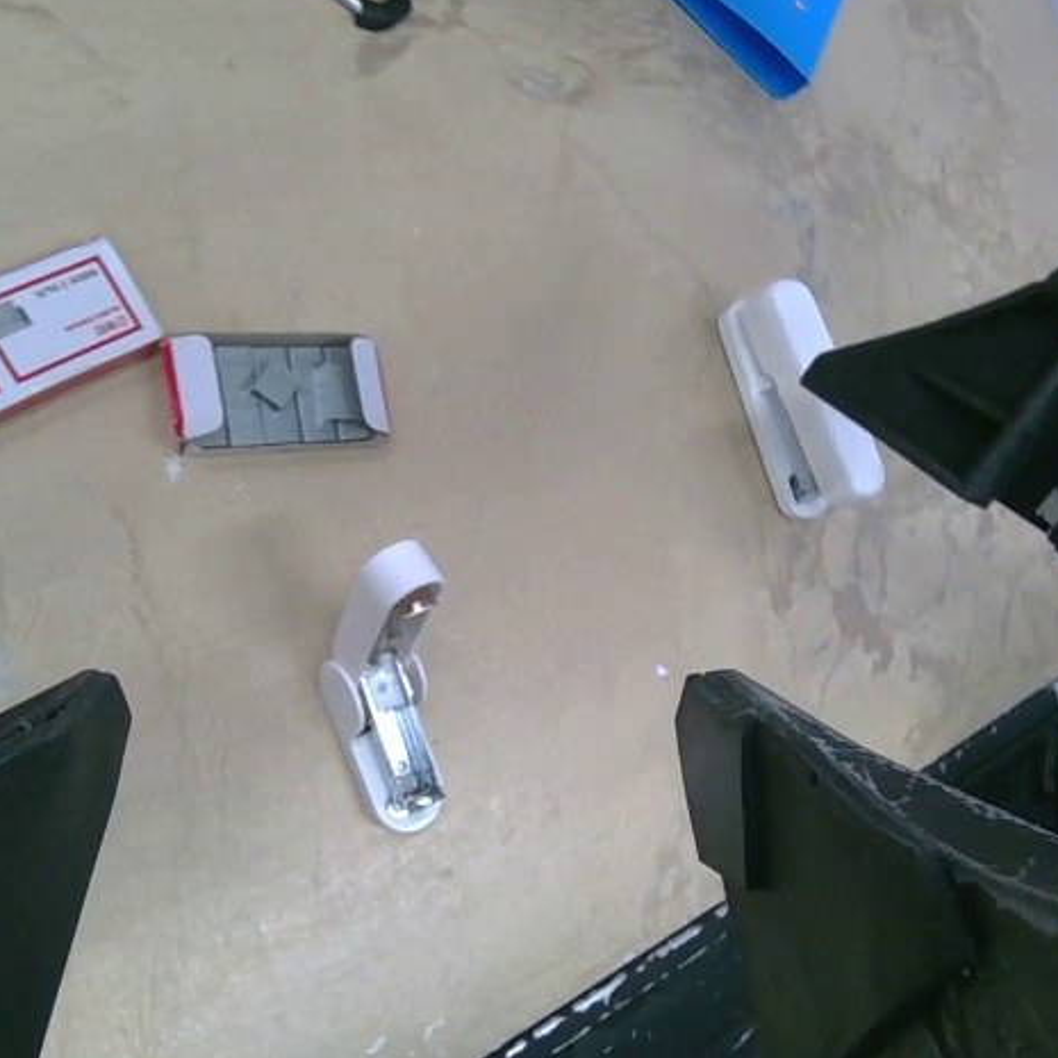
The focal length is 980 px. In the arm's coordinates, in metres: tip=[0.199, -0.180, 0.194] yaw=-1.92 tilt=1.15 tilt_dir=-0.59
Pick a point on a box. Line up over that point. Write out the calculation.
Box: at (5, 342)
Where the gripper would land: (161, 742)
Error right in the image ≈ -0.059 m
Error up in the image ≈ 0.114 m
Image right, in the arm's axes = (cos(yaw), sin(yaw)) = (cos(-1.92), sin(-1.92)) = (-0.342, -0.940)
Image up, in the arm's axes = (-sin(yaw), cos(yaw)) = (0.940, -0.342)
Move = error right × image right + error up × image up = -0.059 × (-0.342, -0.940) + 0.114 × (0.940, -0.342) = (0.127, 0.016) m
Target = tip + move = (0.199, -0.180) + (0.127, 0.016) = (0.326, -0.164) m
Distance to move = √(0.127² + 0.016²) = 0.128 m
Already lined up (within 0.02 m)? 0.128 ≥ 0.02, so no
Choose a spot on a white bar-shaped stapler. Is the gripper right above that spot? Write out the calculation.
White bar-shaped stapler: at (374, 679)
Where the gripper would land: (161, 742)
Error right in the image ≈ 0.061 m
Error up in the image ≈ 0.021 m
Image right, in the arm's axes = (cos(yaw), sin(yaw)) = (cos(-1.92), sin(-1.92)) = (-0.342, -0.940)
Image up, in the arm's axes = (-sin(yaw), cos(yaw)) = (0.940, -0.342)
Move = error right × image right + error up × image up = 0.061 × (-0.342, -0.940) + 0.021 × (0.940, -0.342) = (-0.001, -0.065) m
Target = tip + move = (0.199, -0.180) + (-0.001, -0.065) = (0.198, -0.245) m
Distance to move = √((-0.001)² + (-0.065)²) = 0.065 m
Lined up (within 0.02 m)? 0.065 ≥ 0.02, so no
